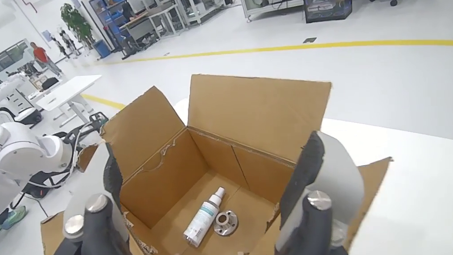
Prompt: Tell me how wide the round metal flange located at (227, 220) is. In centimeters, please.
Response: The width across the round metal flange located at (227, 220) works out to 5.0 cm.

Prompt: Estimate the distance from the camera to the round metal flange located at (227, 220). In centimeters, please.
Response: Judging by eye, the round metal flange located at (227, 220) is 44.4 cm from the camera.

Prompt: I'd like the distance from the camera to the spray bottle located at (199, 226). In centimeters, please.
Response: In this image, the depth of the spray bottle located at (199, 226) is roughly 44.2 cm.

